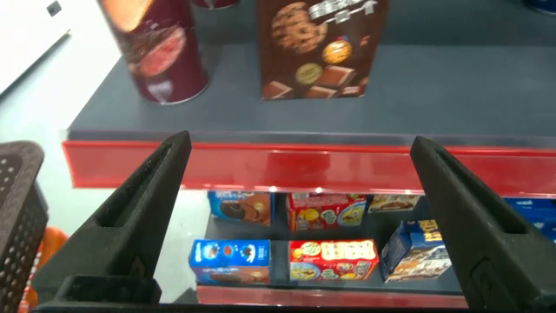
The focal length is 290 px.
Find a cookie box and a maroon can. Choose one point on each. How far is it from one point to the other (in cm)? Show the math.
Cookie box: pixel (317, 48), depth ≈ 20.5 cm
Maroon can: pixel (161, 48), depth ≈ 20.0 cm
Offset in the image plane ≈ 11.2 cm
Depth offset = 20.5 - 20.0 = 0.5 cm
Distance = √(offset in the image plane² + depth offset²) = √(11.2² + 0.5²) = 11.2 cm
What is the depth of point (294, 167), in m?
0.22
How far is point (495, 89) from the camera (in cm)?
24.6
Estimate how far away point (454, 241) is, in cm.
9.5
